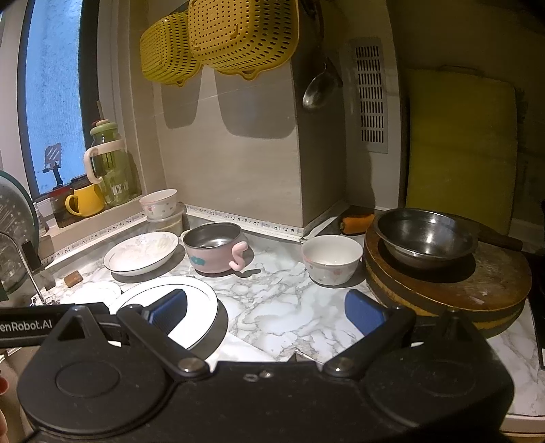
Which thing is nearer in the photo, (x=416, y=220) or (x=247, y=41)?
(x=247, y=41)

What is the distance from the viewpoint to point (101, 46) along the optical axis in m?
0.513

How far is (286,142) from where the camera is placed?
1.457 ft

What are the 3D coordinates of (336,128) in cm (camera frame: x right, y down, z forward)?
(16.2, -23.9, 54.3)

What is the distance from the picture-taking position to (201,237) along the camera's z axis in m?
0.557

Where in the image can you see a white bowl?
(331, 259)

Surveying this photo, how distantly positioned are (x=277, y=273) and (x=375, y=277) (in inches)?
7.55

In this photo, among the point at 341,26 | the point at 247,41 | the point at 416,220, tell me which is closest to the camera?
the point at 247,41

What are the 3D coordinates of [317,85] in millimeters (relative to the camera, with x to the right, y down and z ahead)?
(87, -250, 378)

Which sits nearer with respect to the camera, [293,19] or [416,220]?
[293,19]

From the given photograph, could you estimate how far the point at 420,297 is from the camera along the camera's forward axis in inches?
11.85

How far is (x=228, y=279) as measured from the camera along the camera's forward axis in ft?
1.611

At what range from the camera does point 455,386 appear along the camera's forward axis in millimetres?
39

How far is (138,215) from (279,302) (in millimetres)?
523

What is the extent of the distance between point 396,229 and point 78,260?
0.761 metres

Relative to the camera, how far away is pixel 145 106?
628 millimetres

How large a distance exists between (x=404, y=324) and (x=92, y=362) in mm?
95

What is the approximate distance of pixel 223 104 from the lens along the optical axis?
49.3cm
